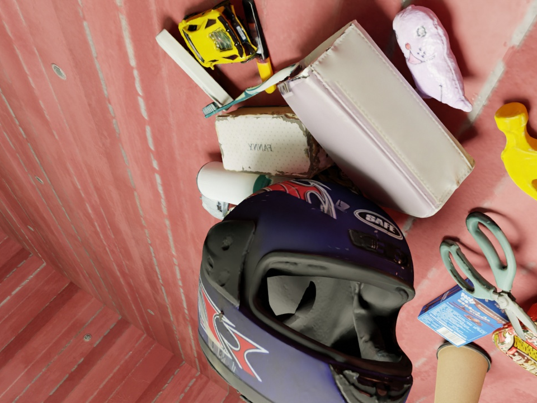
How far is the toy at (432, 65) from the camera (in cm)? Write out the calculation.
Edges: (416, 6), (451, 106)
Real span parallel to the image plane ≈ 10.3 cm
Span in the image = √((451 − 416)² + (106 − 6)²) = 106 px
Focal length ≈ 510 px
Distance = focal length × real span / span in the image = 510 × 10.3 / 106 = 49.6 cm
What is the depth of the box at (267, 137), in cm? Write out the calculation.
Edges: (222, 162), (333, 162)
Real span parallel to the image plane ≈ 15.0 cm
Span in the image = 333 − 222 = 111 px
Distance = focal length × real span / span in the image = 510 × 15.0 / 111 = 68.9 cm
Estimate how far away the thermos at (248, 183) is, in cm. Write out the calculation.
Edges: (196, 182), (291, 178)
Real span parallel to the image plane ≈ 14.8 cm
Span in the image = √((291 − 196)² + (182 − 178)²) = 95 px
Distance = focal length × real span / span in the image = 510 × 14.8 / 95 = 79.5 cm
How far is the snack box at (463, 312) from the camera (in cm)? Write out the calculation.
Edges: (418, 316), (508, 322)
Real span parallel to the image plane ≈ 14.1 cm
Span in the image = √((508 − 418)² + (322 − 316)²) = 90 px
Distance = focal length × real span / span in the image = 510 × 14.1 / 90 = 79.9 cm
